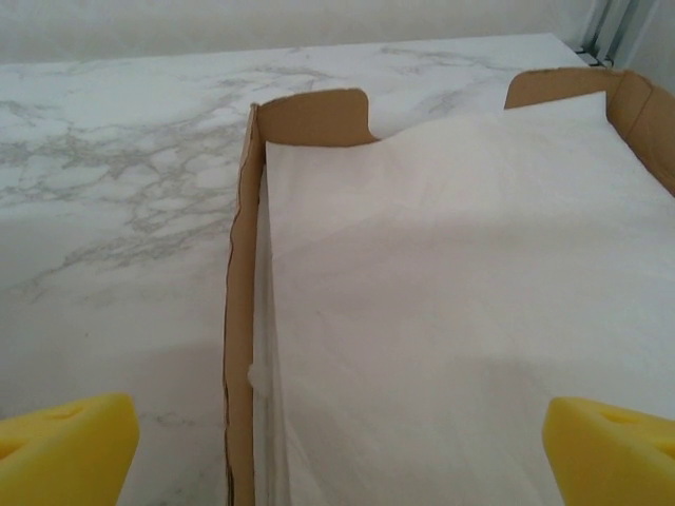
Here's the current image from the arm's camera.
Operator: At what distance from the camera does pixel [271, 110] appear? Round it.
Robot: 21 cm
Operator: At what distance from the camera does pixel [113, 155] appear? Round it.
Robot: 28 cm
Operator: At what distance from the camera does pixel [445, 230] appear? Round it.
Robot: 18 cm
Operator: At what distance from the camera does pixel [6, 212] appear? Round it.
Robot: 25 cm
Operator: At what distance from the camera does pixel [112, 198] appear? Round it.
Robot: 25 cm
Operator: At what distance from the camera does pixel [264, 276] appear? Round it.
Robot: 18 cm
